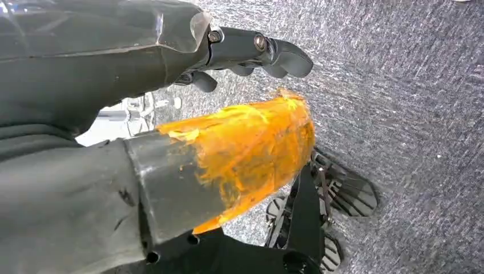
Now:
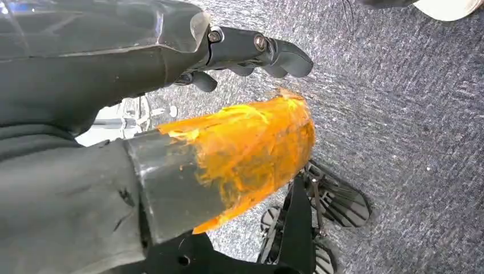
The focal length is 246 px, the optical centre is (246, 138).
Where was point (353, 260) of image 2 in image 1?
[360, 249]
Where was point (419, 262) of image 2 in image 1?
[428, 251]
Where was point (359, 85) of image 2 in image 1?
[368, 72]
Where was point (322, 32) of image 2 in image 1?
[329, 18]
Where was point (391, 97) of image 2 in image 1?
[401, 83]
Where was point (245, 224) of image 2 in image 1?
[250, 215]
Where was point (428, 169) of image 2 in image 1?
[439, 156]
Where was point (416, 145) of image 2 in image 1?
[427, 133]
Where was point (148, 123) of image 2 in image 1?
[152, 115]
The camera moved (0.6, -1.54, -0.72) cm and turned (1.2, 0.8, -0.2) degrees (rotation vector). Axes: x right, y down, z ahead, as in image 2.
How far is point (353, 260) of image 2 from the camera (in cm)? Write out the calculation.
Same point in image 1: (360, 249)
Lens distortion: small
Without the rotation = (360, 249) rotated by (-1.2, -0.8, 0.2) degrees = (357, 255)
Parallax in y = 255 − 260 = -5 px, too small to triangulate
Estimated depth ≈ 60.1 cm
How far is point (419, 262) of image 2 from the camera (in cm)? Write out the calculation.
Same point in image 1: (428, 251)
Lens distortion: small
Without the rotation = (428, 251) rotated by (-1.2, -0.8, 0.2) degrees = (424, 257)
Parallax in x = 424 − 419 = 5 px, too small to triangulate
Estimated depth ≈ 51.3 cm
